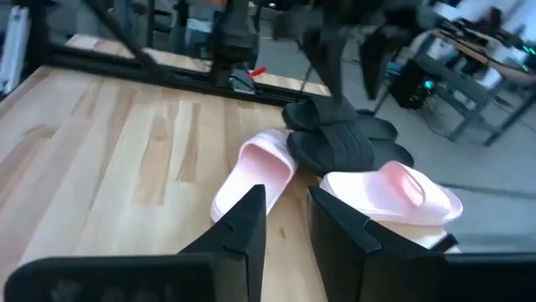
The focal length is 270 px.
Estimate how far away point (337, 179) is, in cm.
42.2
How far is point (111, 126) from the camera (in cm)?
47.4
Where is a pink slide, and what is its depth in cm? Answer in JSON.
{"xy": [266, 166], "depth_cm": 46.6}
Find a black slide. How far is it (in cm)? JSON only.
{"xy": [332, 149], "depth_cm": 45.2}
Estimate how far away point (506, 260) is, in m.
0.036
